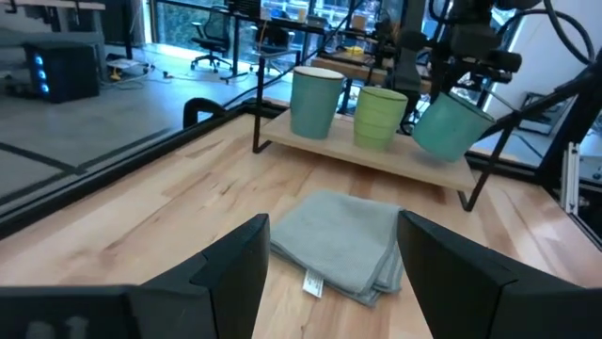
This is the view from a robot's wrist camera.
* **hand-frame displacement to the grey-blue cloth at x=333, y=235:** right by 26 millimeters / down by 150 millimeters / forward by 237 millimeters
